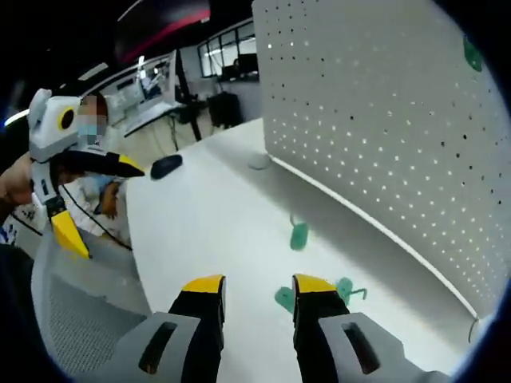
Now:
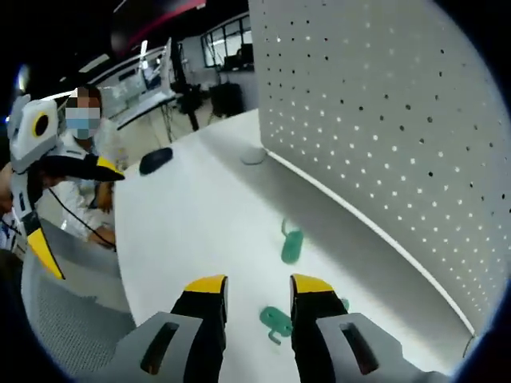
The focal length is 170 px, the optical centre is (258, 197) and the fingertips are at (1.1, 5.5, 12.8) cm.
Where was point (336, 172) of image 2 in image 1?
[333, 173]
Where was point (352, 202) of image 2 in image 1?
[349, 198]
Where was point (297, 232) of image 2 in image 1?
[303, 224]
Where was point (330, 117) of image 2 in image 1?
[329, 125]
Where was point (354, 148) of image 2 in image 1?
[347, 151]
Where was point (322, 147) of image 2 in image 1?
[321, 151]
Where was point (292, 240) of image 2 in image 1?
[299, 231]
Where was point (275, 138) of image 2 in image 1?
[278, 145]
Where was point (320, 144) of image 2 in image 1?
[319, 149]
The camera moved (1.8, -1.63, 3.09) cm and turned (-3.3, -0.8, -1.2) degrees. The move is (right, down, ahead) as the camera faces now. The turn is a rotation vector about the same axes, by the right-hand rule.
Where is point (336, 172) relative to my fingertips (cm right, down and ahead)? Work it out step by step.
Match in image 1: (333, 173)
Lens distortion: small
Corrected for the turn = (333, 173) rotated by (3.3, 0.8, 1.2) degrees = (337, 164)
Shift in y = 164 - 172 = -8 px, too small to triangulate
Depth by eye ≈ 22.8 cm
Right of the camera ≈ 11.4 cm
Down from the camera ≈ -3.6 cm
From the fingertips = (right, down, depth) - fingertips = (11.4, -3.6, 22.8) - (1.1, 5.5, 12.8) = (10.3, -9.1, 10.0) cm
Between the fingers? no
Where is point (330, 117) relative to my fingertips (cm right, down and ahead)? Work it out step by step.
Match in image 1: (329, 125)
Lens distortion: too large to triangulate
Depth by eye ≈ 18.5 cm
Right of the camera ≈ 9.2 cm
Down from the camera ≈ -10.2 cm
From the fingertips = (right, down, depth) - fingertips = (9.2, -10.2, 18.5) - (1.1, 5.5, 12.8) = (8.1, -15.7, 5.7) cm
Between the fingers? no
